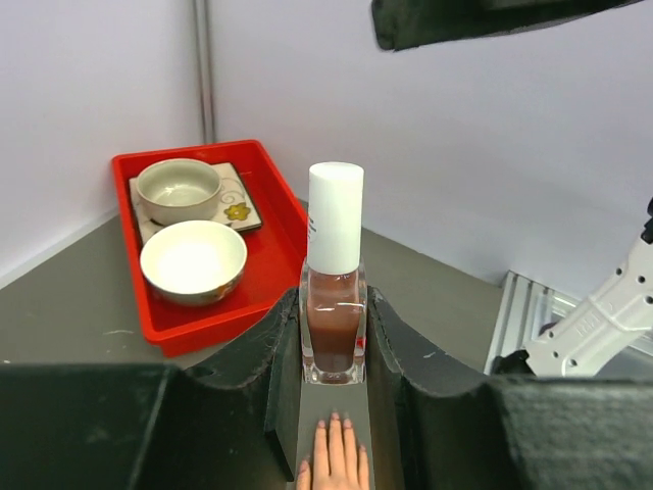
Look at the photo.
Prompt: dist the white bowl at (x=194, y=260) to the red tray at (x=180, y=329)? [centimeters] Digits only.
Response: 15.4

Prompt: Give me a length estimate for the nail-polish bottle at (x=332, y=283). [centimeters] Digits only.
Response: 7.0

Prompt: Say the depth of the white bowl at (x=194, y=260). [centimeters] Digits only.
Response: 63.9

Prompt: How much jaw opening does the nail-polish bottle at (x=332, y=283) require? [centimeters] Digits only.
Response: 1.9

Prompt: For my lab report, what is the width of the white bowl at (x=194, y=260)? [centimeters] Digits only.
Response: 15.1

